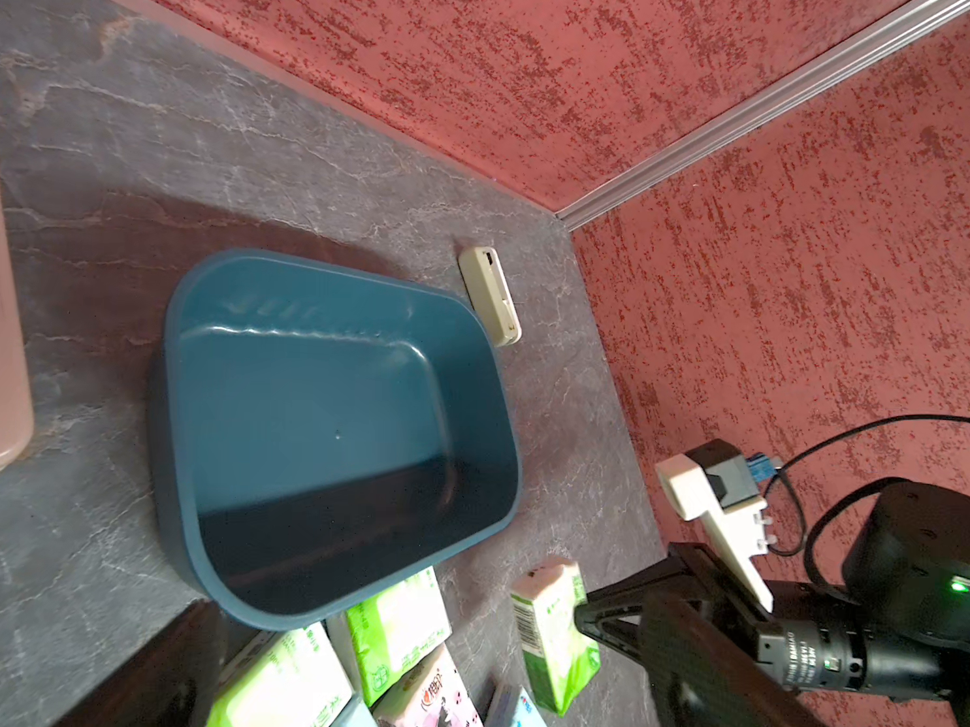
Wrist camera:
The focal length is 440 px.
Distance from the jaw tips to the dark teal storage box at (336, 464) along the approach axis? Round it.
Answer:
17cm
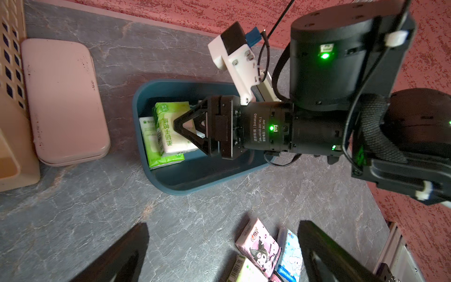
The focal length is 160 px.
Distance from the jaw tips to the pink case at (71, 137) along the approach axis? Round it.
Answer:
11cm
